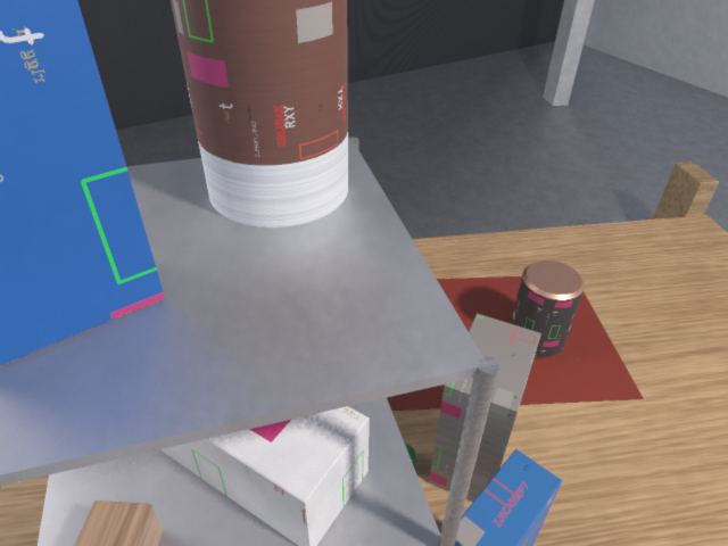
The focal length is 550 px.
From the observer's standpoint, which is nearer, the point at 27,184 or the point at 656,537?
the point at 27,184

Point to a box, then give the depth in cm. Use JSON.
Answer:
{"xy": [503, 408], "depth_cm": 46.2}

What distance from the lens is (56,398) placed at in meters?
0.223

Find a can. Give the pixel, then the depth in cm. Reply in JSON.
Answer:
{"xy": [548, 304], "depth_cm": 65.5}

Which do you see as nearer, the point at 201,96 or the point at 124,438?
the point at 124,438

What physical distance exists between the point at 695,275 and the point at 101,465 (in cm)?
85.1

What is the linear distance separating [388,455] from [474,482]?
7.26 inches

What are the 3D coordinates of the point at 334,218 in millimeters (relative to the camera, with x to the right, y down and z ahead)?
(-17, -32, 325)

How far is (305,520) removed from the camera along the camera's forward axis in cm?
31.9

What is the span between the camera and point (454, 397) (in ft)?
1.578

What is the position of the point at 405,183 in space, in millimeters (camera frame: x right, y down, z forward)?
(199, -429, 2636)

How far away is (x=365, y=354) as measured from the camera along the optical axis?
0.797 feet

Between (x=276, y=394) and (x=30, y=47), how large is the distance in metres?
0.152

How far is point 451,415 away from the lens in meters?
0.498

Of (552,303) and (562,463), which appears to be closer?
(562,463)

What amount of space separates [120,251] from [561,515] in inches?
19.97

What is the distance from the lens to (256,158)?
11.41 inches

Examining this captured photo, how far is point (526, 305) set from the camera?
0.679m

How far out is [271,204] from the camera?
308 mm
